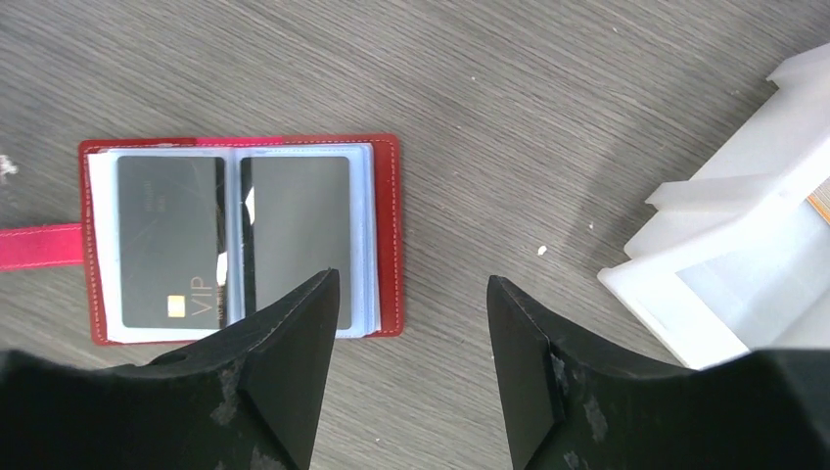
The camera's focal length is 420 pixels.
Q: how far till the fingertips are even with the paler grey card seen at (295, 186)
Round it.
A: 7cm
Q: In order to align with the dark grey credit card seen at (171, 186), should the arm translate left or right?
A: left
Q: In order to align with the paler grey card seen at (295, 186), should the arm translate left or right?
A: left
